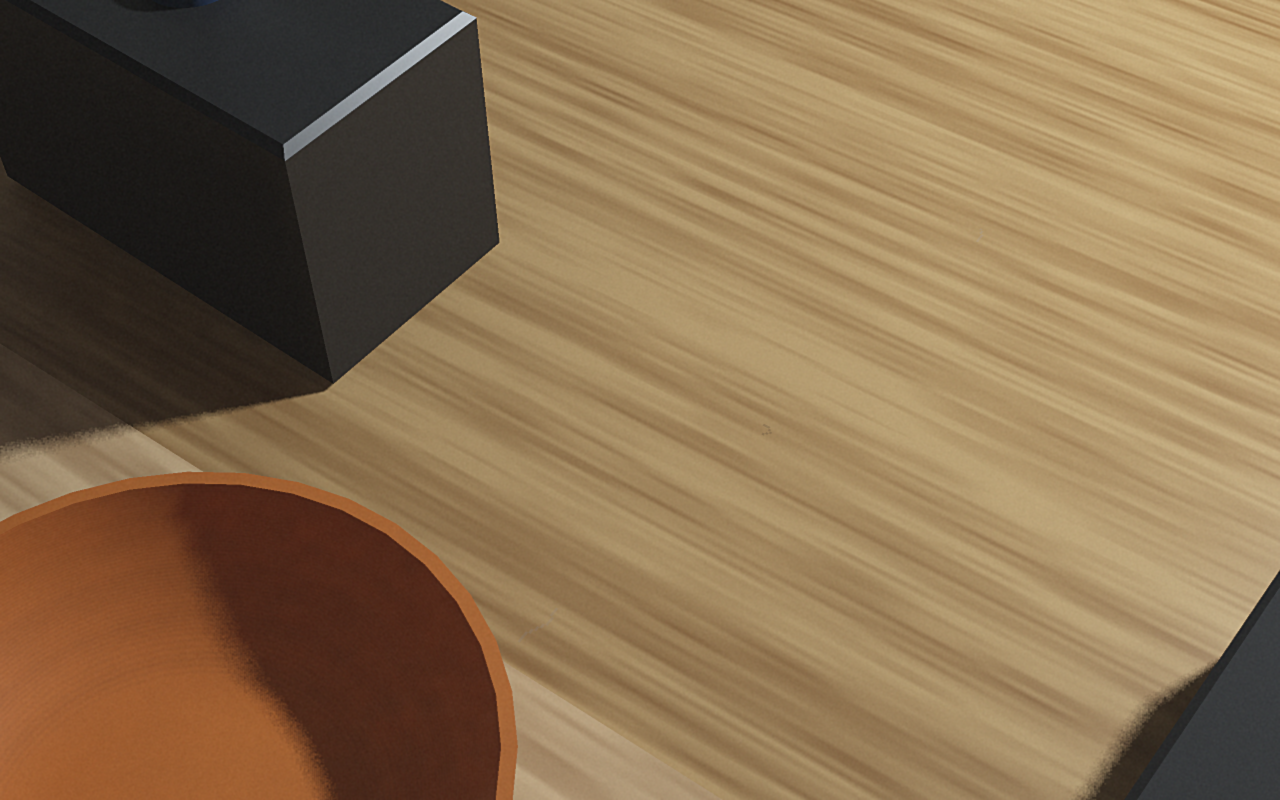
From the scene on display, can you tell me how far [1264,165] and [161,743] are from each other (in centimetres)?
30.7

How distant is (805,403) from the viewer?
41.9 cm

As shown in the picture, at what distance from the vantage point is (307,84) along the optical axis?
1.257 ft

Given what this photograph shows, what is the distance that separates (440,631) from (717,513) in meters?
0.076

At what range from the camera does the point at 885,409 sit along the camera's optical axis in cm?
41.8

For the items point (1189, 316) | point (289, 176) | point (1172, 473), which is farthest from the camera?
point (1189, 316)

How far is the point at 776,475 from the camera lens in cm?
40.6

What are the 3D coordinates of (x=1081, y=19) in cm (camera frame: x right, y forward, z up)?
(12.4, 51.0, 10.7)

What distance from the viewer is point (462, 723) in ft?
1.125

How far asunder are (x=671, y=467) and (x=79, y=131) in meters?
0.160

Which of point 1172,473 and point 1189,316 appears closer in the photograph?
point 1172,473

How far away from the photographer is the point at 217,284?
430 millimetres

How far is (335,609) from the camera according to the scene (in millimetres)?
366

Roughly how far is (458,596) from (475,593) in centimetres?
3.9

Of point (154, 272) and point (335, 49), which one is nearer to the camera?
point (335, 49)

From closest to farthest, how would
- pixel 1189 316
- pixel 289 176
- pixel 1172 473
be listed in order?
1. pixel 289 176
2. pixel 1172 473
3. pixel 1189 316

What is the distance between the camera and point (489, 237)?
44.8 centimetres

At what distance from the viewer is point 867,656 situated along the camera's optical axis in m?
0.375

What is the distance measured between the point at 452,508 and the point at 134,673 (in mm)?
76

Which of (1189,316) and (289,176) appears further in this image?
(1189,316)

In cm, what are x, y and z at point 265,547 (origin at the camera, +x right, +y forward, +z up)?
(-7.6, 37.0, -3.0)

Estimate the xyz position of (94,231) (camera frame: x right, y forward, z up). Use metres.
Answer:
(-0.137, 0.458, 0.042)

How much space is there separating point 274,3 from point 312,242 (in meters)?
0.056
